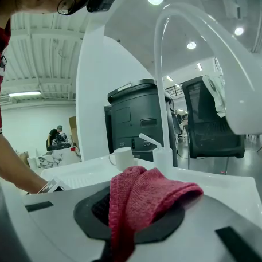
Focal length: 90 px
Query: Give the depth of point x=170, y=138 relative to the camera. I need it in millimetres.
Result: ~652 millimetres
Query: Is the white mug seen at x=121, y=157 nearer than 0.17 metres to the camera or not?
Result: nope
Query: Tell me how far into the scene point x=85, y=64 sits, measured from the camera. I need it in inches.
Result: ~27.3 inches
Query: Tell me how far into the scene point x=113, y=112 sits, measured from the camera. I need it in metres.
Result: ~0.826 metres
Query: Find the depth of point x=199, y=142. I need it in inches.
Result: ~22.3 inches
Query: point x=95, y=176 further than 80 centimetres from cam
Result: nope
